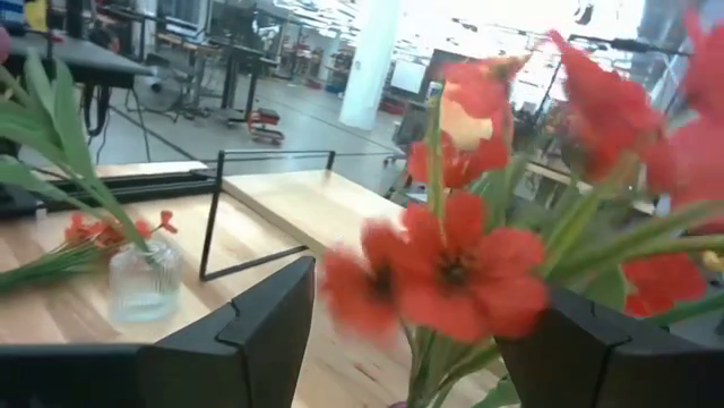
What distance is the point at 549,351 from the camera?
73 millimetres

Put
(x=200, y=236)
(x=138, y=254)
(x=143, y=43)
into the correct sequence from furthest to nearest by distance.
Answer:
(x=143, y=43) > (x=200, y=236) > (x=138, y=254)

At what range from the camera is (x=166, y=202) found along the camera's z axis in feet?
2.151

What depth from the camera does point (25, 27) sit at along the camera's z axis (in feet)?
3.298

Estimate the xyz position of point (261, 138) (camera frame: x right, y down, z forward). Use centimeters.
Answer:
(-117.5, -77.4, 426.6)

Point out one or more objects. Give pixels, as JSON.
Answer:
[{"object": "clear ribbed vase", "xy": [143, 282]}]

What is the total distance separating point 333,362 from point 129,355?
419 mm

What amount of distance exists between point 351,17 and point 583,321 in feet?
16.704

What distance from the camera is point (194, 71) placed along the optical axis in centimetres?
441.7

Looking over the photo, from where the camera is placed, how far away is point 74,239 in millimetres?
442

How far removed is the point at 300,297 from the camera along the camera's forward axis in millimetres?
88

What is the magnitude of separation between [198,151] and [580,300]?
3.743m

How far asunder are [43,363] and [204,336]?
0.026 metres

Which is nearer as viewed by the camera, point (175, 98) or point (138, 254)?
point (138, 254)

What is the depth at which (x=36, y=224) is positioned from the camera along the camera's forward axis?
0.495m

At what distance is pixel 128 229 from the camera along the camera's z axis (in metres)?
0.356

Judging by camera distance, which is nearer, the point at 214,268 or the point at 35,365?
the point at 35,365

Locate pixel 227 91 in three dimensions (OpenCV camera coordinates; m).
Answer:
(-1.673, -1.415, 4.533)
